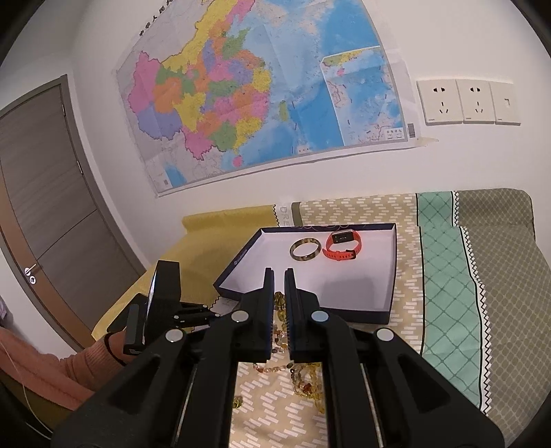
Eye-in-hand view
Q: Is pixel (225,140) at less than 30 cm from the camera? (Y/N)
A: N
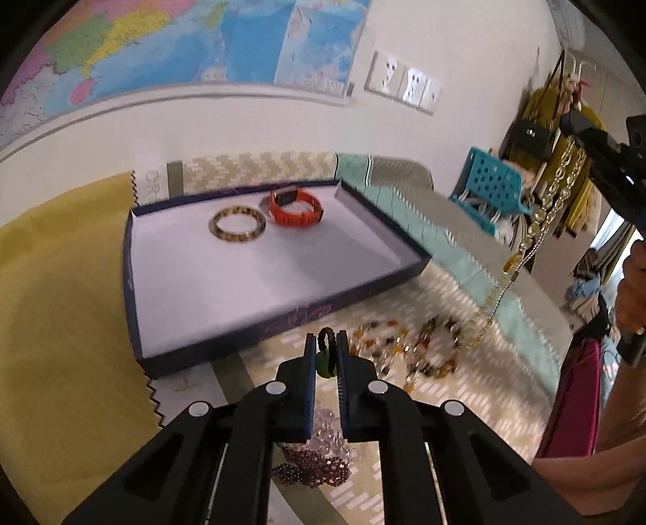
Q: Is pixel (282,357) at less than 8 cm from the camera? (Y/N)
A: N
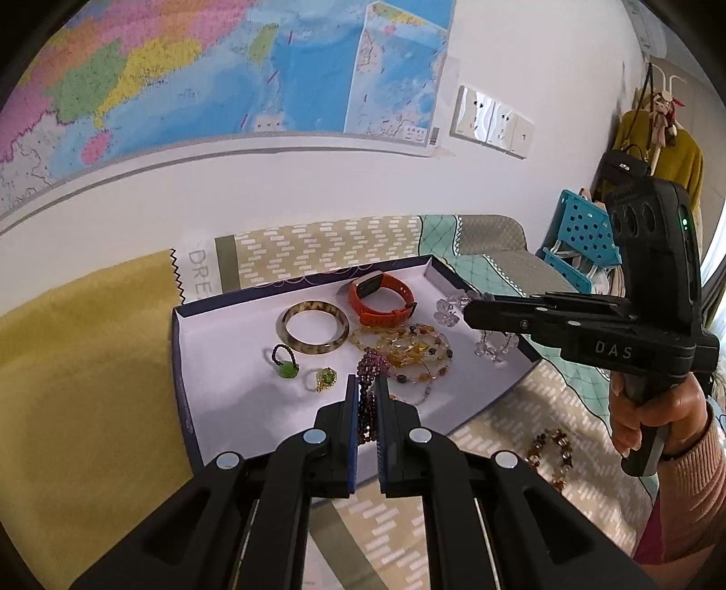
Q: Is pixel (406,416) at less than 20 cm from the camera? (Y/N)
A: Y
